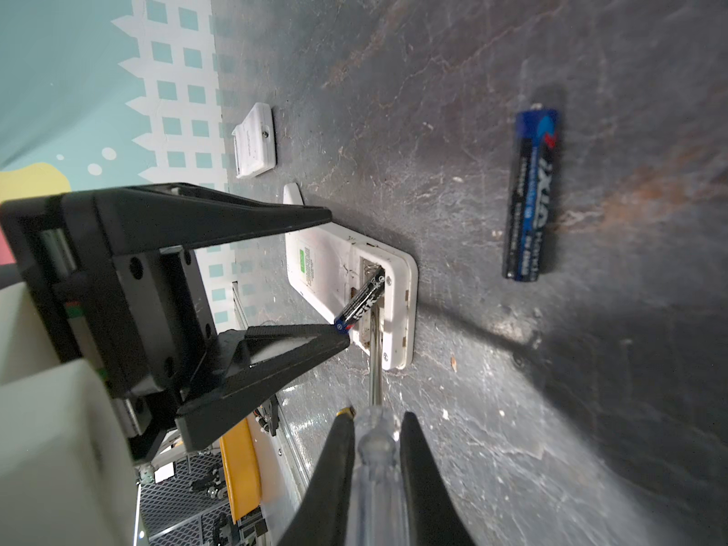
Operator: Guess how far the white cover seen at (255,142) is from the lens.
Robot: 30.3 centimetres or so.
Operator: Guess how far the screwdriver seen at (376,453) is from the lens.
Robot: 7.7 centimetres or so.
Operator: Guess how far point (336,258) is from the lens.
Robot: 16.9 centimetres or so.
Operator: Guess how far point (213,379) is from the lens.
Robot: 14.5 centimetres or so.
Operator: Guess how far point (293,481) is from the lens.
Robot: 43.6 centimetres or so.
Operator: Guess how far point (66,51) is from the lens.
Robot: 52.7 centimetres or so.
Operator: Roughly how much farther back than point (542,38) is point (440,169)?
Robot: Roughly 3.8 centimetres.
